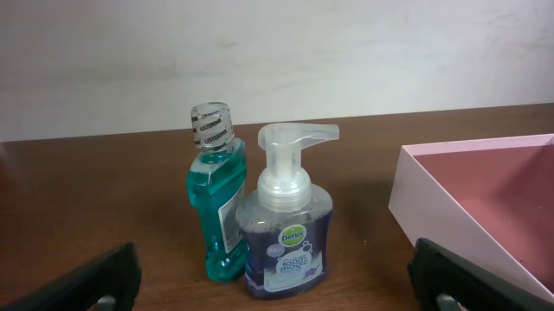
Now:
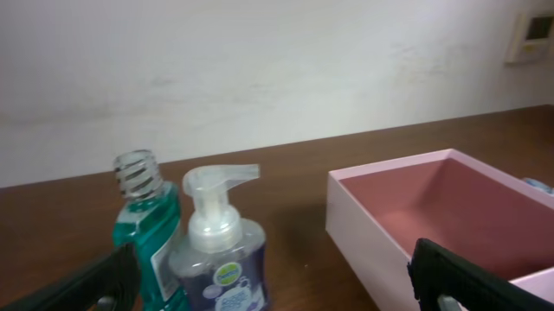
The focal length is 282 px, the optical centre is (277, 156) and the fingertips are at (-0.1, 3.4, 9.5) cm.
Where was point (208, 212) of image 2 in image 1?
[279, 170]
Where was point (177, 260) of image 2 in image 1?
[243, 215]
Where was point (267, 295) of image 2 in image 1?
[326, 263]
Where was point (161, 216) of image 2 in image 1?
[230, 171]
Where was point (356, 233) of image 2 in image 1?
[429, 214]
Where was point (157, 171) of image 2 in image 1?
[230, 125]
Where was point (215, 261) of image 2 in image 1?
[282, 221]
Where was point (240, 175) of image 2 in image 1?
[317, 135]
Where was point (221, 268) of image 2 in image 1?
[287, 228]
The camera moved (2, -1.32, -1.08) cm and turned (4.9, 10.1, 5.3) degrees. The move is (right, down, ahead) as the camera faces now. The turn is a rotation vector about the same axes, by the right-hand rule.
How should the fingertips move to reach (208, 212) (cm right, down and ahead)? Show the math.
Same point in image 1: (279, 170)
Lens distortion: small
Corrected for the turn = (279, 170) rotated by (-4.9, -10.1, -5.3) degrees = (231, 197)
Disparity in x = 231 - 208 = 23 px
Pixels from centre = 231 - 277 = -46 px
Depth = (focal length × move right - pixels from centre × move ahead) / disparity = (282 × 2 - (-46) × (-1.08)) / 23 = (564 - 49.68) / 23 = 514.32 / 23 = 22.4 cm
Right of the camera = (x - centre x) × depth / focal length = (208 - 277) × 22.4 / 282 = -5.5 cm
Down from the camera = (y - centre y) × depth / focal length = (212 - 156) × 22.4 / 282 = 4.4 cm
From the fingertips = (right, down, depth) - fingertips = (-5.5, 4.4, 22.4) - (-0.1, 3.4, 9.5) = (-5.4, 1.0, 12.9) cm
Between the fingers? no
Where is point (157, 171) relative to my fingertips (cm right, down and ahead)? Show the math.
Same point in image 1: (230, 125)
Lens distortion: small
Corrected for the turn = (230, 125) rotated by (-4.9, -10.1, -5.3) degrees = (176, 155)
Disparity in x = 176 - 157 = 19 px
Pixels from centre = 176 - 277 = -101 px
Depth = (focal length × move right - pixels from centre × move ahead) / disparity = (282 × 2 - (-101) × (-1.08)) / 19 = (564 - 109.08) / 19 = 454.92 / 19 = 23.9 cm
Right of the camera = (x - centre x) × depth / focal length = (157 - 277) × 23.9 / 282 = -10.2 cm
Down from the camera = (y - centre y) × depth / focal length = (171 - 156) × 23.9 / 282 = 1.3 cm
From the fingertips = (right, down, depth) - fingertips = (-10.2, 1.3, 23.9) - (-0.1, 3.4, 9.5) = (-10.1, -2.1, 14.4) cm
Between the fingers? no
